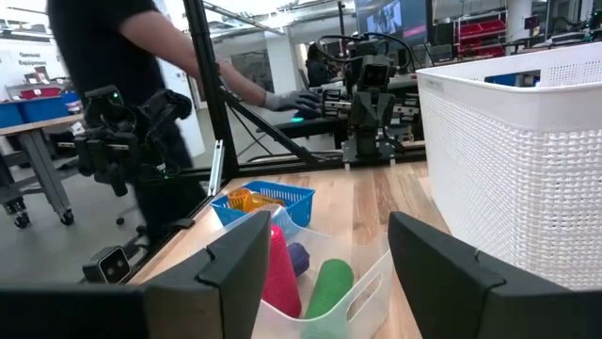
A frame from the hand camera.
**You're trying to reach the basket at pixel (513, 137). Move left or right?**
The basket at pixel (513, 137)? right.

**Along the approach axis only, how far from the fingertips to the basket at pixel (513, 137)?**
The basket at pixel (513, 137): 3.9 in.

